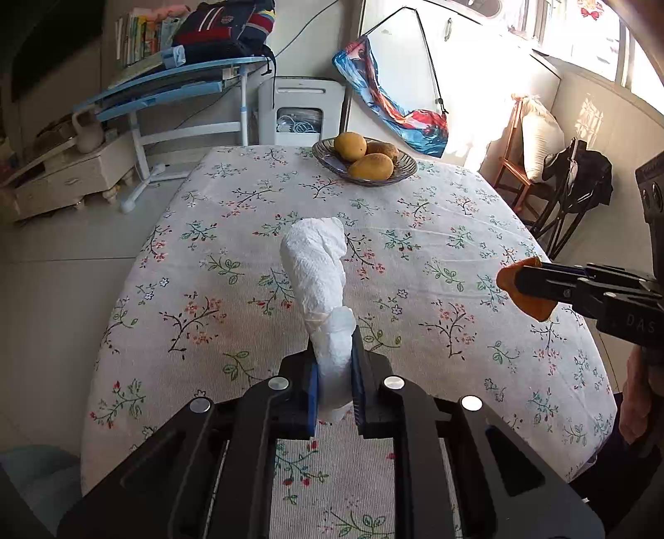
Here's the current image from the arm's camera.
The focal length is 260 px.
**Question:** What depth does the camera see the table near [457, 232] at? Reply in plain English.
**Answer:** About 27.1 cm from the camera.

**Question:** Camera-to-point [207, 374] range? Reply in plain English.
**Answer:** 13.9 cm, roughly.

**Question:** How far does the table near [457, 232] sit from the crumpled white paper towel near [320, 274]? Reply in plain English.
**Answer:** They're about 22.5 cm apart.

**Question:** Okay, the crumpled white paper towel near [320, 274] versus point [221, 440]: which one's closer to the camera? Reply in plain English.
**Answer:** I'd say point [221, 440].

**Question:** Looking at this photo, is point [190, 318] or point [134, 165] farther from where the picture was taken? Reply in plain English.
**Answer:** Point [134, 165] is the more distant one.

**Question:** Estimate the distance from the camera to point [506, 407]. Reply in plain English.
**Answer:** Estimated at 13.6 cm.

**Question:** Depth-wise, how much farther is point [346, 233] than point [460, 416]? Reply in plain English.
**Answer:** Approximately 18.5 cm.

